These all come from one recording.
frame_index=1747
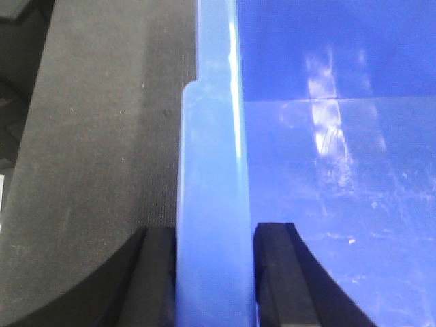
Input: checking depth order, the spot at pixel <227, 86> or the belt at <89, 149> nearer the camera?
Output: the spot at pixel <227, 86>
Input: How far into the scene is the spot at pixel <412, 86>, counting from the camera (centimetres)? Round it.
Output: 31 cm
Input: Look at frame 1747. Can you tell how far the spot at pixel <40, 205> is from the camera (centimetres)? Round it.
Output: 32 cm
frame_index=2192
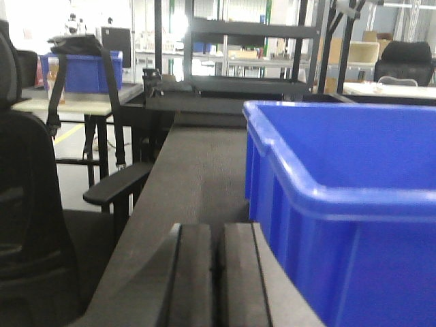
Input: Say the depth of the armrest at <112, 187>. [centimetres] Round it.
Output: 90 cm
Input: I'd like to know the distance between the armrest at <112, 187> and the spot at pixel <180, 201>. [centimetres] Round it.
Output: 37 cm
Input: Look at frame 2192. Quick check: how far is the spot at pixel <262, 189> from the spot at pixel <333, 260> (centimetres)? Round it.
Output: 18 cm
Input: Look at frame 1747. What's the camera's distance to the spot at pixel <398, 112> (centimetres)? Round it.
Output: 32 cm
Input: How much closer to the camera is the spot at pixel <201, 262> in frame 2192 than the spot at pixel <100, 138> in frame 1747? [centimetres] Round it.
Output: 25 cm
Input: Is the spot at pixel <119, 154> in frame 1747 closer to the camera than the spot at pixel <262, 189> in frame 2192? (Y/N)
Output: Y
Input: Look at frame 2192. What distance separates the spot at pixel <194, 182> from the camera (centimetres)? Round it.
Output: 67 cm
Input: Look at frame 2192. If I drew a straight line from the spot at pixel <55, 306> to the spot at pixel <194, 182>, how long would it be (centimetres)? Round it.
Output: 46 cm
